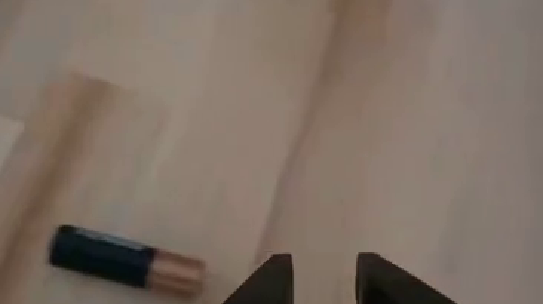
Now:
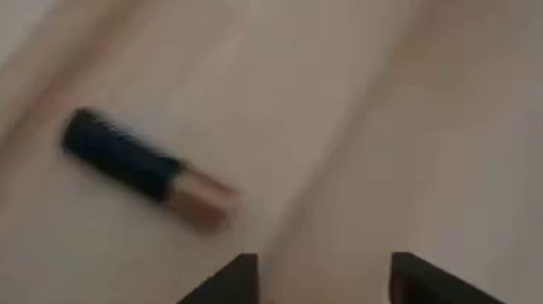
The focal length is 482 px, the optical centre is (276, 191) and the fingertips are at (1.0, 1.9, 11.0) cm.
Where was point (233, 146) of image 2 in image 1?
[191, 223]
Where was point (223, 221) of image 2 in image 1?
[197, 287]
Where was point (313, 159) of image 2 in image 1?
[260, 224]
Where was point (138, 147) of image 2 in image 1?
[115, 246]
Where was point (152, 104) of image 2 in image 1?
[116, 207]
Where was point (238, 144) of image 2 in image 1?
[195, 221]
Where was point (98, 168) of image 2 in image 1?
[84, 272]
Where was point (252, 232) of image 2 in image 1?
[222, 291]
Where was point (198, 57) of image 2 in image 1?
[145, 156]
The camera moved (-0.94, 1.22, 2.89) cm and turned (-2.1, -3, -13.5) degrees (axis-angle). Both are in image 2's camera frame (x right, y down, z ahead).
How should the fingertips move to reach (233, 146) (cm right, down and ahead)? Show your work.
Match in image 1: (191, 223)
Lens distortion: small
With the camera's turn undone = (191, 223) rotated by (2.1, 3, 13.5) degrees = (214, 188)
Shift in y = 188 − 146 = 42 px
Pixels from centre = 188 − 191 = -3 px
Depth = (focal length × move down − pixels from centre × move ahead) ÷ shift = (482 × 1.22 − (-3) × 2.89) ÷ 42 = (588.04 − (-8.67)) ÷ 42 = 596.71 ÷ 42 = 14.2 cm
Right of the camera = (x − centre x) × depth ÷ focal length = (233 − 276) × 14.2 ÷ 482 = -1.3 cm
Down from the camera = (y − centre y) × depth ÷ focal length = (146 − 191) × 14.2 ÷ 482 = -1.3 cm
Offset = (right, down, depth) − fingertips = (-1.3, -1.3, 14.2) − (1.0, 1.9, 11.0) = (-2.3, -3.2, 3.2) cm
Is that point where the fingertips would close? no
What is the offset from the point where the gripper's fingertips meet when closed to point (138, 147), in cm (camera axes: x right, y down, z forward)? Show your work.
Match in image 1: (115, 246)
Lens distortion: small
With the camera's turn undone = (115, 246) rotated by (2.1, 3, 13.5) degrees = (137, 192)
Shift in y = 192 − 147 = 45 px
Pixels from centre = 192 − 191 = 1 px
Depth = (focal length × move down − pixels from centre × move ahead) ÷ shift = (482 × 1.22 − 1 × 2.89) ÷ 45 = (588.04 − 2.89) ÷ 45 = 585.15 ÷ 45 = 13.0 cm
Right of the camera = (x − centre x) × depth ÷ focal length = (138 − 276) × 13.0 ÷ 482 = -3.7 cm
Down from the camera = (y − centre y) × depth ÷ focal length = (147 − 191) × 13.0 ÷ 482 = -1.2 cm
Offset = (right, down, depth) − fingertips = (-3.7, -1.2, 13.0) − (1.0, 1.9, 11.0) = (-4.7, -3.1, 2.0) cm
Is that point where the fingertips would close? no
